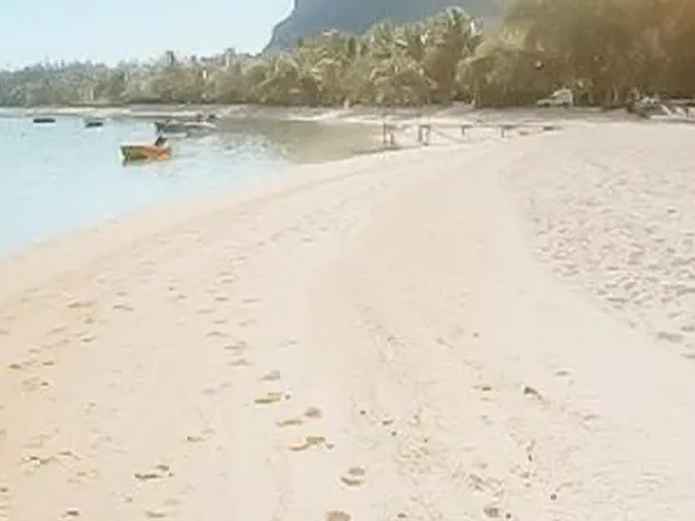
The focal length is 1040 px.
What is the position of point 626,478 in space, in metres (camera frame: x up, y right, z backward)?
(-1.21, 1.53, -5.77)

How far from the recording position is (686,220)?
15.8m

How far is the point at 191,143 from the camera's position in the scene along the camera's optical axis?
75.8 metres

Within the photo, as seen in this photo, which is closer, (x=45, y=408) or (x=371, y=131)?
(x=45, y=408)

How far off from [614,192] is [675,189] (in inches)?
44.8

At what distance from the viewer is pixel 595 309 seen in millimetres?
10220

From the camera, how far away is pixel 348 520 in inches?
216

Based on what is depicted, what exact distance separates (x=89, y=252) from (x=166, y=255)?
8.47 ft

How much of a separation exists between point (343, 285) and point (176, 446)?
5.80 m

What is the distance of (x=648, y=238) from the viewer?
14.3 metres

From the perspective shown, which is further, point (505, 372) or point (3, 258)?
point (3, 258)

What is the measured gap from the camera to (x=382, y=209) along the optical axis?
801 inches

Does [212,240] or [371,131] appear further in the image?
[371,131]

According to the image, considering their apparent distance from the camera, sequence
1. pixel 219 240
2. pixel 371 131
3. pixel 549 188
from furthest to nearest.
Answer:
pixel 371 131, pixel 549 188, pixel 219 240

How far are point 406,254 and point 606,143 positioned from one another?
72.3 ft

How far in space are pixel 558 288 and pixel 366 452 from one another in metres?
5.39

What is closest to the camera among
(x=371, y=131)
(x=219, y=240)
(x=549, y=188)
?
(x=219, y=240)

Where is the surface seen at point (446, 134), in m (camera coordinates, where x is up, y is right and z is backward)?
(7.29, 5.67, -62.27)

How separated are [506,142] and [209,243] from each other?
25967 millimetres

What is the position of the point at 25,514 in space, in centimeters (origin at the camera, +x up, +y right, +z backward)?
(-151, -192, -592)

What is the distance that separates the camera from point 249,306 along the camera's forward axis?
38.1ft

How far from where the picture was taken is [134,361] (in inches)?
372

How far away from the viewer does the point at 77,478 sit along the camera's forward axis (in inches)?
254
